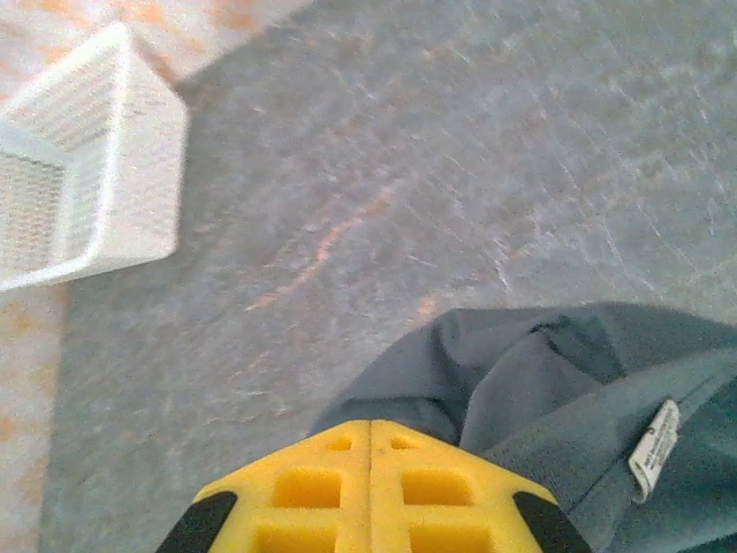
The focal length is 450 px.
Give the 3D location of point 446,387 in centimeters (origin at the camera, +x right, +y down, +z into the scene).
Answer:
(4.8, 7.6, 29.7)

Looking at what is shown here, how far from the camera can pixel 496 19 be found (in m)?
0.35

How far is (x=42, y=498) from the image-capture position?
555mm

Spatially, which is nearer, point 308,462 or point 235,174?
point 308,462

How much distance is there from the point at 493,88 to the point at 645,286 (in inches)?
7.06

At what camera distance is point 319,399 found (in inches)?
14.37

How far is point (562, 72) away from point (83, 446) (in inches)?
24.71

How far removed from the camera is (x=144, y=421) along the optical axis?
478 mm

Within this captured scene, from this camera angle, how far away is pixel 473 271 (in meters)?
0.32

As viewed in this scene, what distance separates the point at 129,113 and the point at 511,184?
1.200 feet

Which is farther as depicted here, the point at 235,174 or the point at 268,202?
the point at 235,174

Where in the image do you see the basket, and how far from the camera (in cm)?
(81,173), 65.7 cm

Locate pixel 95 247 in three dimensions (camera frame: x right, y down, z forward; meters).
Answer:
(-0.247, -0.023, 0.396)

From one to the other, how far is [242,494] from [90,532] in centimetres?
57.8

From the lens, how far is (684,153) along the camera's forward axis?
0.863ft

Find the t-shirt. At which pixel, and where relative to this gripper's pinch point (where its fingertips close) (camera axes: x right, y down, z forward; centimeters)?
(553,369), offset (9.7, 1.7, 14.8)

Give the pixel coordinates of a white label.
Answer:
(653, 449)

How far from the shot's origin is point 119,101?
0.42m

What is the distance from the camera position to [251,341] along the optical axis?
16.43 inches

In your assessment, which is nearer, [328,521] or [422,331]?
[328,521]
